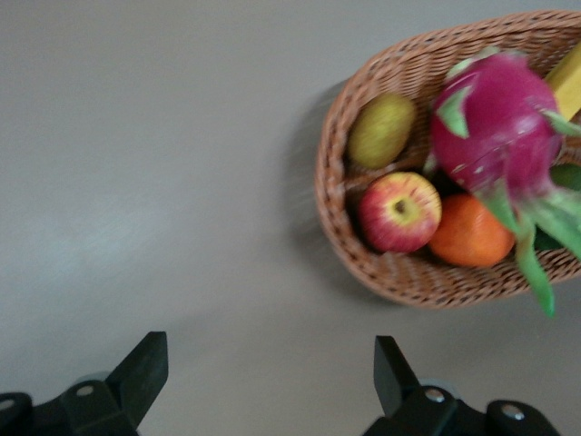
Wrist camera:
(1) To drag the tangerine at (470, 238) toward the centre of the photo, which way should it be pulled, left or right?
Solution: left
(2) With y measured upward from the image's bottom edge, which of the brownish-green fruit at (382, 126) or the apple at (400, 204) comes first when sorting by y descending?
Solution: the brownish-green fruit
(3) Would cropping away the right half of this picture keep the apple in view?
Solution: no
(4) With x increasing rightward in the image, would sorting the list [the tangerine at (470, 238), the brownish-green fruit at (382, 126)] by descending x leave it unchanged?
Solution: yes
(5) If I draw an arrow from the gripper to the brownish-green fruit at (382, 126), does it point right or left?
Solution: right
